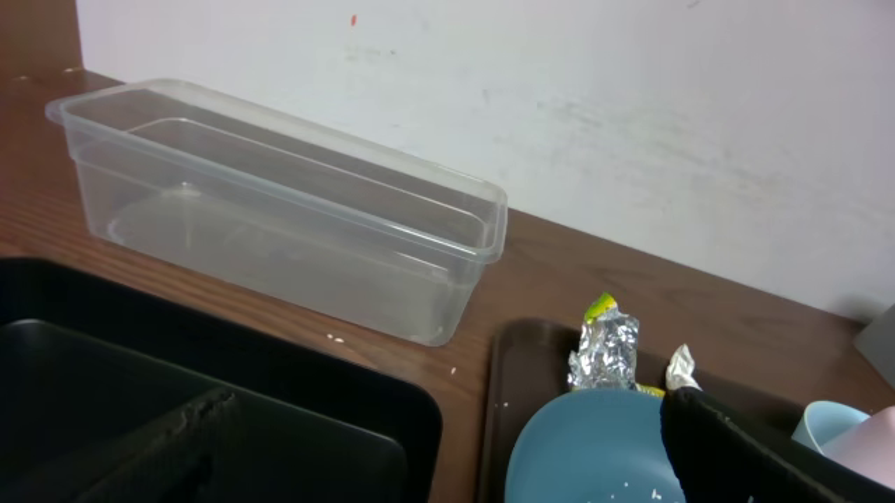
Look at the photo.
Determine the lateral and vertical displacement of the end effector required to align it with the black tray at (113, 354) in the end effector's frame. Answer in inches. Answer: 7.9 inches left, then 3.9 inches down
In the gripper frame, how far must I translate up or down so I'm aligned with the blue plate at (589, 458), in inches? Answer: 6.7 inches down
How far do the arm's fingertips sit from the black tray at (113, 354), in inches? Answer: 10.5 inches
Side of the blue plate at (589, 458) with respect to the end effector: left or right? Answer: Right
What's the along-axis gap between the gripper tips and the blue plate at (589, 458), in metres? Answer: 0.128 metres
